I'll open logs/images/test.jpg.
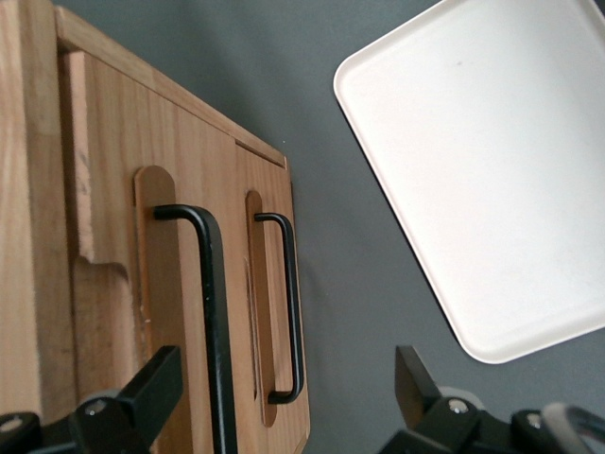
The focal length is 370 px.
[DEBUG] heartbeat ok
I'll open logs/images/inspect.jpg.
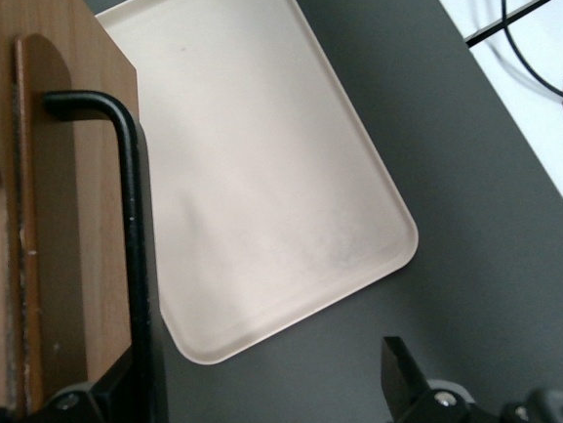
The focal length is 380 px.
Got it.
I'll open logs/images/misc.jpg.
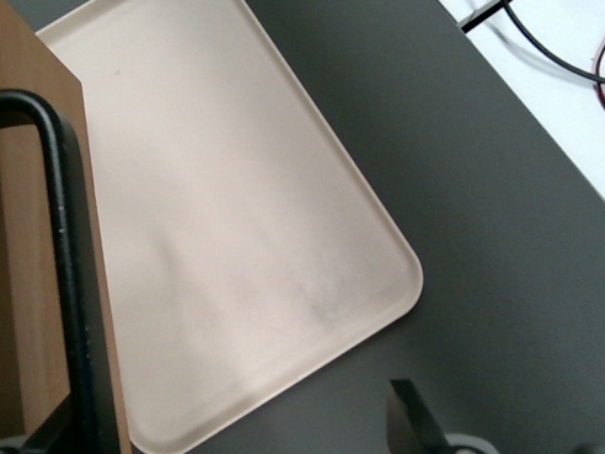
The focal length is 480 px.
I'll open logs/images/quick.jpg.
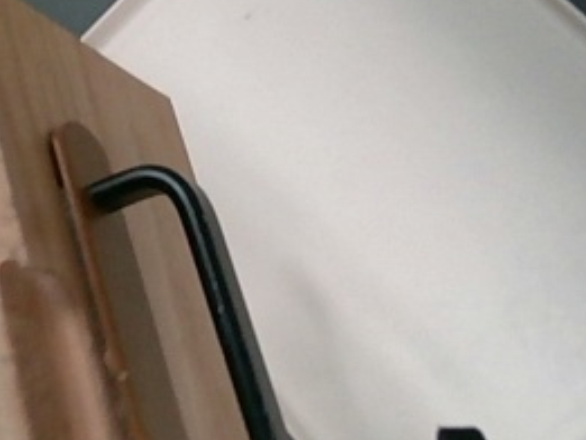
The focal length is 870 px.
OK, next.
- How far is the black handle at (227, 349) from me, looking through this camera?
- 203 millimeters
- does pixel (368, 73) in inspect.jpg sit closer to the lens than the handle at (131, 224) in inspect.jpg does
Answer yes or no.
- no
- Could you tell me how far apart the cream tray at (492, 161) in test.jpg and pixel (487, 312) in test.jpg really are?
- 165 millimeters
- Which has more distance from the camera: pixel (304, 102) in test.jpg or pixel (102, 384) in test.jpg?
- pixel (304, 102) in test.jpg
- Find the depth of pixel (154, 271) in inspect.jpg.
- 132 millimeters
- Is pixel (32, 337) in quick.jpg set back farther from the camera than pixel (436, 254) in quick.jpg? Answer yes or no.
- no
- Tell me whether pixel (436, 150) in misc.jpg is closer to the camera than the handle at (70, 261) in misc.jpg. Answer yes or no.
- no
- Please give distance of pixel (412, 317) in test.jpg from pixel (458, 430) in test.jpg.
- 349 millimeters
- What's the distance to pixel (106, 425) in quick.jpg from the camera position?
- 180 millimeters
